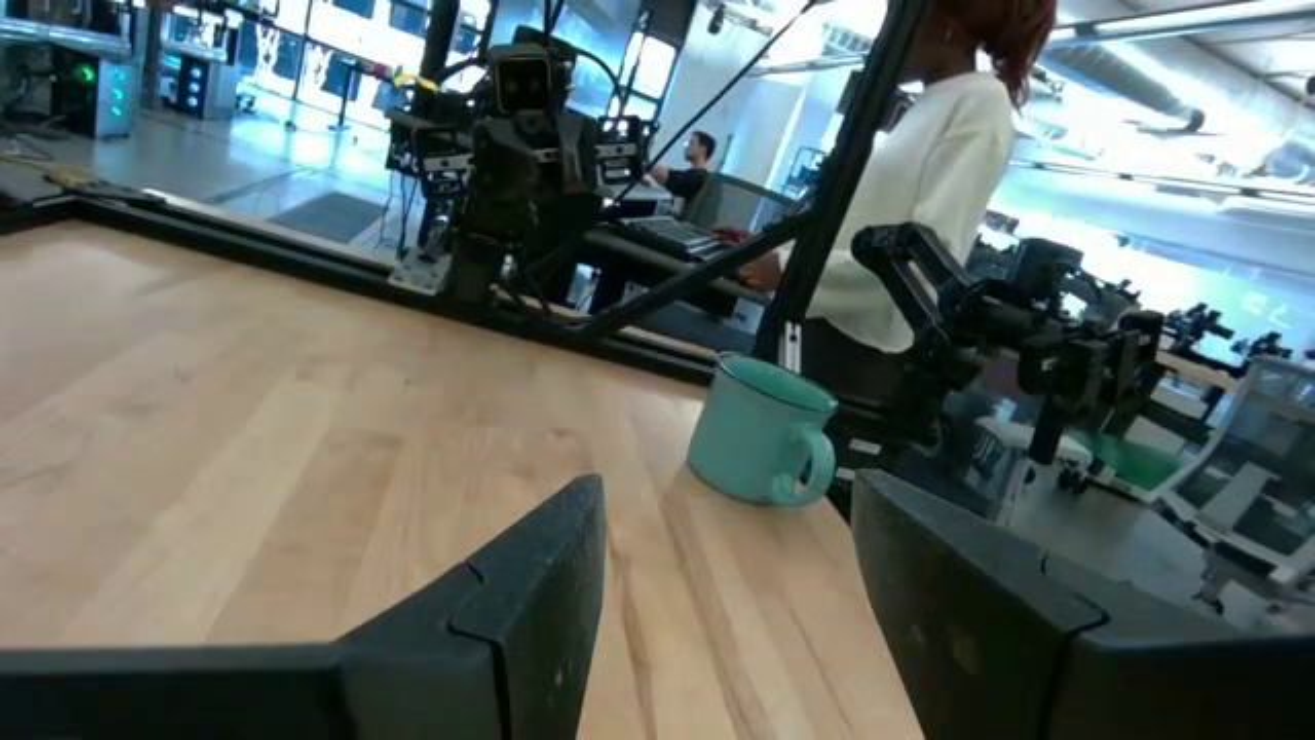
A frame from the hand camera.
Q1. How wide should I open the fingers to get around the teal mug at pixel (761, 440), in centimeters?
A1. 11.3 cm

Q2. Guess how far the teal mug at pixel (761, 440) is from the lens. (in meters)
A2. 0.524 m

